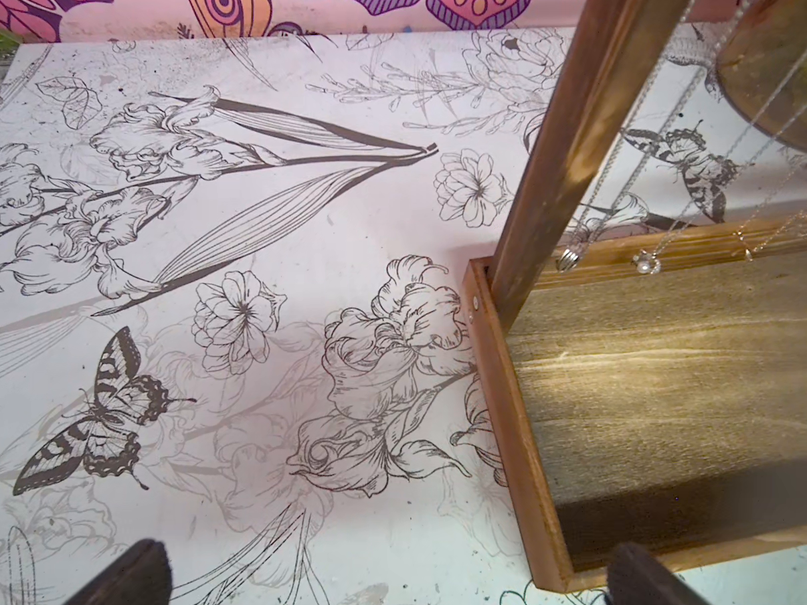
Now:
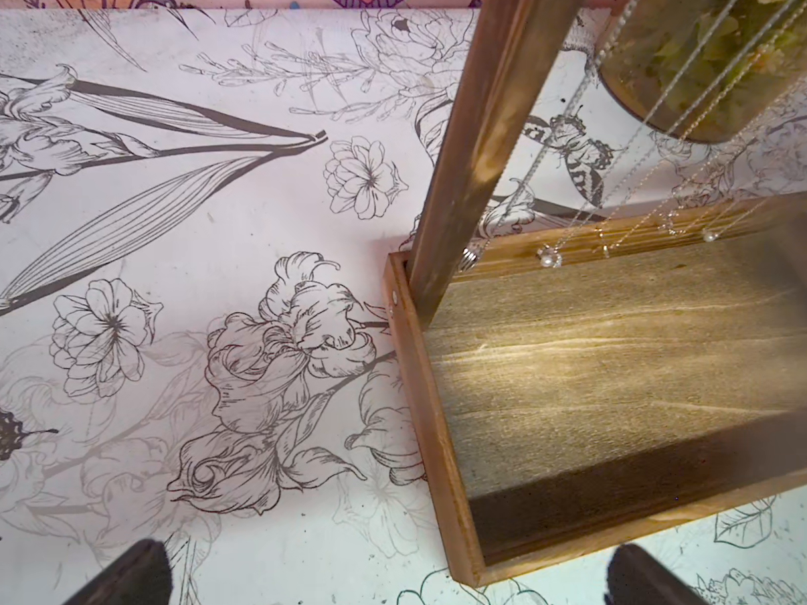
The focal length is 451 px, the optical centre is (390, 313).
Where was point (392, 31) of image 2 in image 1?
[502, 50]
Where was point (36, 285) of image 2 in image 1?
[182, 273]
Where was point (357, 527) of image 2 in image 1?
[461, 521]
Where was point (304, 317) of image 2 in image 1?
[413, 316]
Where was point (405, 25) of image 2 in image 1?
[515, 44]
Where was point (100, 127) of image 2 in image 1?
[237, 139]
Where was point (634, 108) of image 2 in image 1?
[762, 123]
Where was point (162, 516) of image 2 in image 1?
[281, 486]
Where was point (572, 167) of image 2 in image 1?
[690, 182]
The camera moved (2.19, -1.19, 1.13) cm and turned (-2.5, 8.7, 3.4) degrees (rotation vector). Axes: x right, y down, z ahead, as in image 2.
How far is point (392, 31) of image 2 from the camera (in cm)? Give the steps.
In image 1: (502, 50)
Lens distortion: small, but non-square pixels can throw off triangulation
Depth by eye ~ 37.0 cm
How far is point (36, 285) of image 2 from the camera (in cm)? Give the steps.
In image 1: (182, 273)
Lens distortion: small
Corrected for the turn = (182, 273) rotated by (2.5, -8.7, -3.4) degrees = (88, 264)
Parallax in x = 88 - 36 = 52 px
Pixels from centre = 88 - 390 = -302 px
Depth = (focal length * move right - pixels from centre * move ahead) / parallax = (451 * 2.19 - (-302) * 1.13) / 52 = (987.69 - (-341.26)) / 52 = 1328.95 / 52 = 25.6 cm
